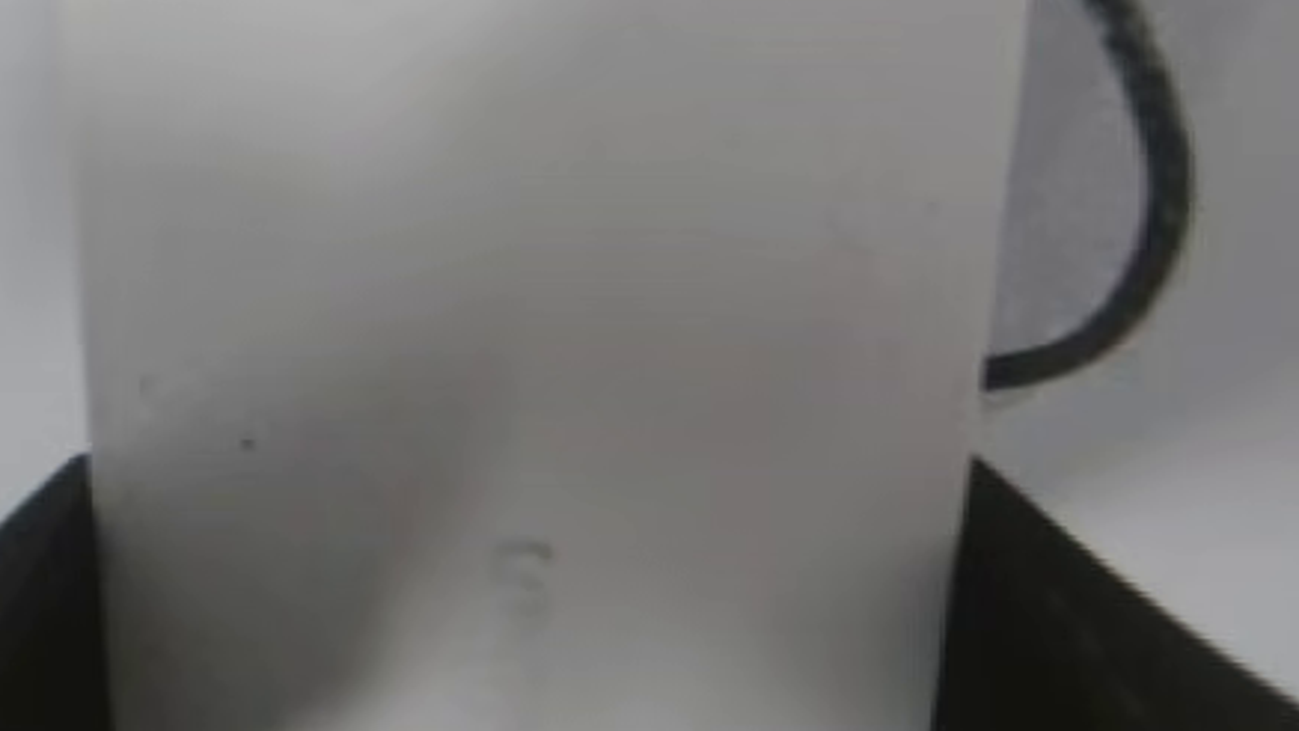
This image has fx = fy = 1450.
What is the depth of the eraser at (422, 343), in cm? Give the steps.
Actual span ~ 6.0 cm
Endpoints: (87, 343), (988, 343)
Apparent span = 988 - 87 = 901 px
Distance from the camera = focal length * actual span / apparent span = 1450 * 6.0 / 901 = 9.7 cm
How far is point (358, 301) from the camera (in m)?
0.10
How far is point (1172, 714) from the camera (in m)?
0.08
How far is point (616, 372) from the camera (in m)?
0.10
